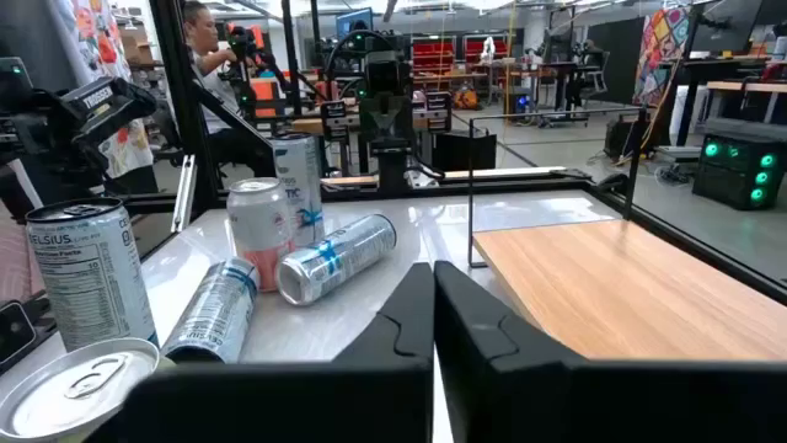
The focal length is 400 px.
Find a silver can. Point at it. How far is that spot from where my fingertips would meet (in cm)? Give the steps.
Where the fingertips would meet: pixel (433, 290), depth ≈ 10.9 cm
Silver can: pixel (209, 334), depth ≈ 31.3 cm
Ahead = object depth − fingertip depth = 31.3 − 10.9 = 20.4 cm
Right of the fingertips ≈ -15.4 cm
Down from the fingertips ≈ 6.9 cm
Distance = √(ahead² + right² + down²) = √(20.4² + (-15.4)² + 6.9²) = 26.5 cm
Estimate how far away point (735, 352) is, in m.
0.27
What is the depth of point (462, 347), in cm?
8.0
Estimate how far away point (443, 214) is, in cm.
67.4
